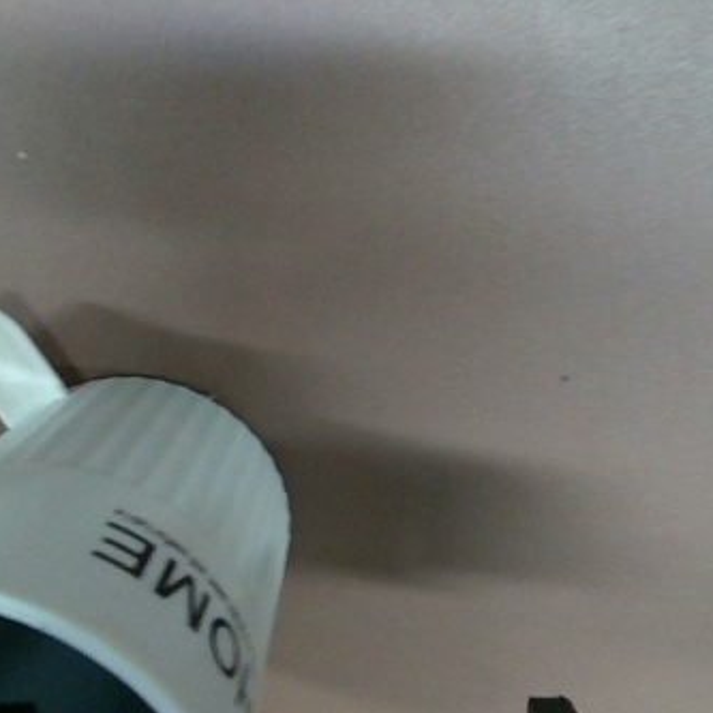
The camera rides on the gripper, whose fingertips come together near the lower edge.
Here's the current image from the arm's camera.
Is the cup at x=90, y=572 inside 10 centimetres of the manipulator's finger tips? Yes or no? yes
